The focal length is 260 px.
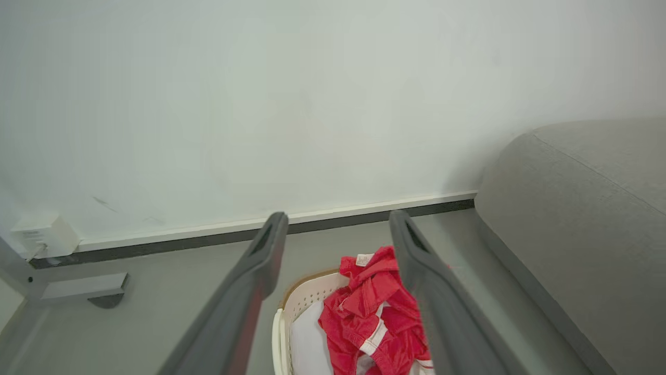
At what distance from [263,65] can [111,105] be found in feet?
0.954

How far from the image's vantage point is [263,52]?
0.453 m

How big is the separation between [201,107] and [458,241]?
720mm

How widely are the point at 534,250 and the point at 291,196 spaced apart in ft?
1.788

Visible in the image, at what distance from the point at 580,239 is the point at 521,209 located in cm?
12.2

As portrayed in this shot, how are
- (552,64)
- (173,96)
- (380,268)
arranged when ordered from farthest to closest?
(552,64) > (173,96) > (380,268)

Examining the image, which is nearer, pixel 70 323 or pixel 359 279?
pixel 359 279

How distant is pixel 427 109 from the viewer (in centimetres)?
58.9

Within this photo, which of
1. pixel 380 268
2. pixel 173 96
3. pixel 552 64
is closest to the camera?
pixel 380 268

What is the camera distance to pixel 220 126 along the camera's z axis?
51.5 centimetres

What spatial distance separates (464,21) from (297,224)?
0.597 m

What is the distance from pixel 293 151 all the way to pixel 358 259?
0.288m

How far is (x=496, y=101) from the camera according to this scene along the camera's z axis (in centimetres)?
61.2

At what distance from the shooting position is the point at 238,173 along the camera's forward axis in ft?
1.925

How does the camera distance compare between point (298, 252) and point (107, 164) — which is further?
point (298, 252)

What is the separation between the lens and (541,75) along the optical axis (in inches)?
23.26

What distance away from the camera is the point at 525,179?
50.5cm

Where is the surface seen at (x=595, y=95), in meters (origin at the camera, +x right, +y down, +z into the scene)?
(0.713, -0.283, 0.655)

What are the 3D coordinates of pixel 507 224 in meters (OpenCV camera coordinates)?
(0.384, 0.056, 0.557)

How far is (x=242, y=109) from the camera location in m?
0.505

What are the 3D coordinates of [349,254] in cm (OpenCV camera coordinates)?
(4.3, 14.7, 67.6)

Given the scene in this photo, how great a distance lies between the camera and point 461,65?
1.774 ft

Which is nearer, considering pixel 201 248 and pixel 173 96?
pixel 173 96
